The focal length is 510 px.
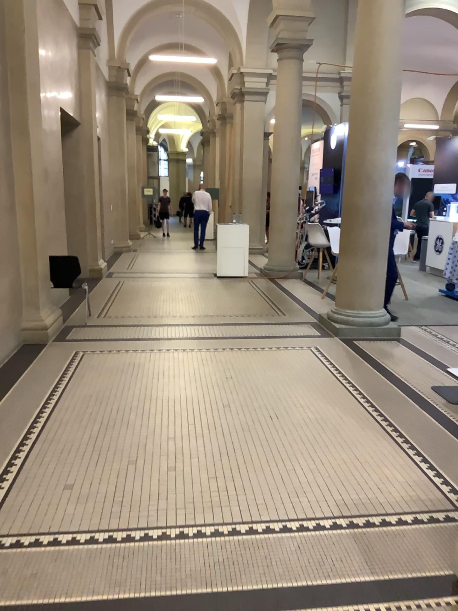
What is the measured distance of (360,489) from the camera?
2684 mm

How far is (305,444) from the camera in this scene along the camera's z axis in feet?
10.3

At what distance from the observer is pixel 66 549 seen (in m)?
2.20

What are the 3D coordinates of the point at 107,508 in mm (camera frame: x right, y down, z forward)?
(-587, 1019, 2484)

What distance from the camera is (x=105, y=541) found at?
2250 millimetres

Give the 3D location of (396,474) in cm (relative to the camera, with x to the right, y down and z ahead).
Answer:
(93, 97, 283)

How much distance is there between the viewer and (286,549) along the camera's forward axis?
2229 mm

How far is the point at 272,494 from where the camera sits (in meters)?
2.63

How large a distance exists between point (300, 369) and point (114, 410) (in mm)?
1705

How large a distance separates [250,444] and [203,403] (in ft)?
2.25

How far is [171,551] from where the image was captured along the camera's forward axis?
220cm

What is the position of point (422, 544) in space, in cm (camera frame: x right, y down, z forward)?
(86, 109, 227)

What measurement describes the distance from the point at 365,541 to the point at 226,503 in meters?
0.67

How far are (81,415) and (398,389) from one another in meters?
2.43

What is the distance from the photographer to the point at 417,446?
3.14 m

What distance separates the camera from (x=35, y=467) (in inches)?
111
